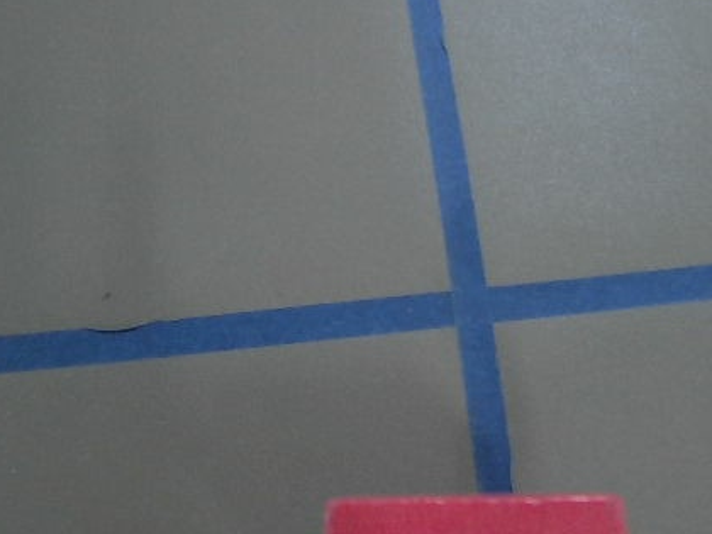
The z-distance from the camera to point (33,429) is 21.4 cm.
The distance separating point (621,200) and point (189,127) is roughly 12.9 cm.
A string stretched from point (97,478) to point (290,50) would measure 13.3 cm.
Point (290,50) appears at a camera distance of 24.0 cm.
Point (619,355) appears at a camera distance of 21.1 cm.
